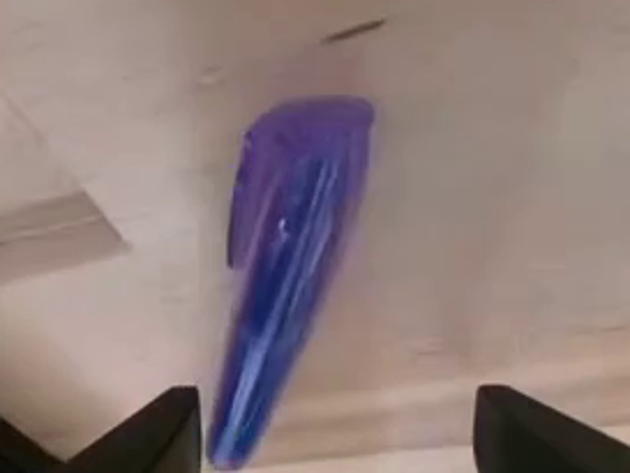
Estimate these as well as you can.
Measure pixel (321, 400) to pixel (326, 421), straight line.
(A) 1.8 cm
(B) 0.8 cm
(B) 0.8 cm

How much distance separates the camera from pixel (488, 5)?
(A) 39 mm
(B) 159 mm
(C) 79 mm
(C) 79 mm

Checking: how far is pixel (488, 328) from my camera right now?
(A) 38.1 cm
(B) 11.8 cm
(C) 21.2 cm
(B) 11.8 cm

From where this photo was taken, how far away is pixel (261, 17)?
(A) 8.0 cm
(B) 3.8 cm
(A) 8.0 cm

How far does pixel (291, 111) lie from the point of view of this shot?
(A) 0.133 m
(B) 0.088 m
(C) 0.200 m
(B) 0.088 m

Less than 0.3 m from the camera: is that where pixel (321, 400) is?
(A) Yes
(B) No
(A) Yes

